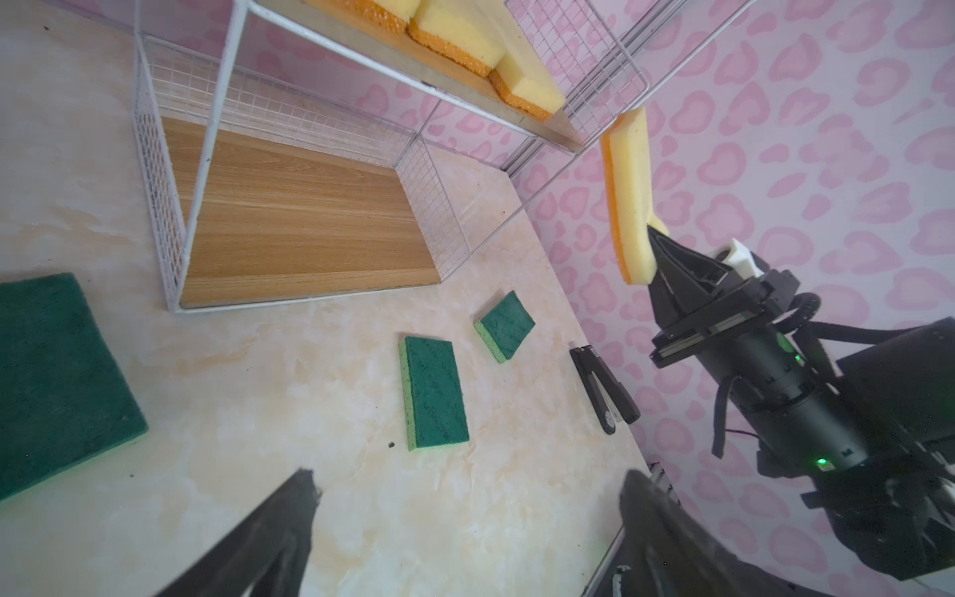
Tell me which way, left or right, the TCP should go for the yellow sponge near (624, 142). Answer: right
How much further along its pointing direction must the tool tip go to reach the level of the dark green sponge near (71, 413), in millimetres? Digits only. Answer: 90
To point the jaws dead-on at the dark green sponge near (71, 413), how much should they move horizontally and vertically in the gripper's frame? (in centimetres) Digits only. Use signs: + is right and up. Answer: [-23.2, -5.8]
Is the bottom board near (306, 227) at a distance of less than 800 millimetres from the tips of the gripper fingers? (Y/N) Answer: Y.
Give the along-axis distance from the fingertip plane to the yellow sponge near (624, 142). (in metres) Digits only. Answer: 0.183
